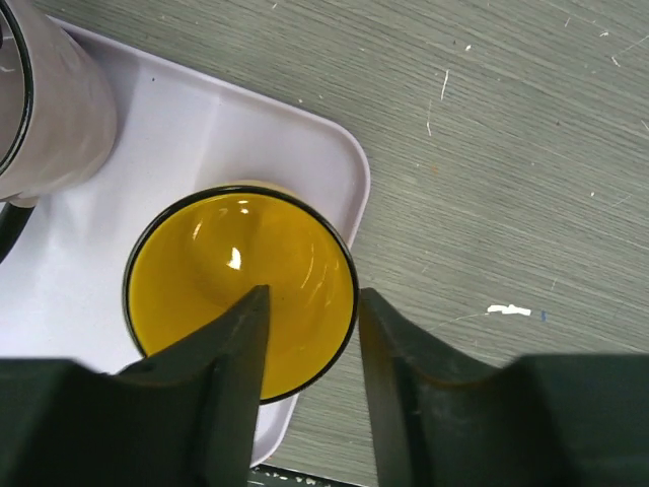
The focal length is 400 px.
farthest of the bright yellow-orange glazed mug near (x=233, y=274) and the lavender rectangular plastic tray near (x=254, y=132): the lavender rectangular plastic tray
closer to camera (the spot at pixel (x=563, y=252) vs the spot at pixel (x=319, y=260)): the spot at pixel (x=319, y=260)
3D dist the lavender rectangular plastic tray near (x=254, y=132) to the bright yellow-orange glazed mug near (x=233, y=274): 87 millimetres
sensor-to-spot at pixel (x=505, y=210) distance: 251 millimetres
